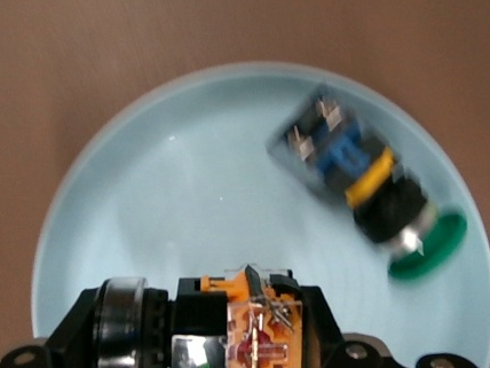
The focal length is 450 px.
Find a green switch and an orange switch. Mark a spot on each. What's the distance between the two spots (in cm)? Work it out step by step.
Green switch: at (364, 185), depth ~ 16.1 cm
Orange switch: at (257, 345), depth ~ 12.9 cm
Gap across the image ~ 6.0 cm
Depth gap = 16.1 - 12.9 = 3.2 cm
Distance = sqrt(gap across the image**2 + depth gap**2) = sqrt(6.0**2 + 3.2**2) = 6.8 cm
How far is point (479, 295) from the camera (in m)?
0.180
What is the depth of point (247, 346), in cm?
12.8
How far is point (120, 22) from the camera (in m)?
0.206
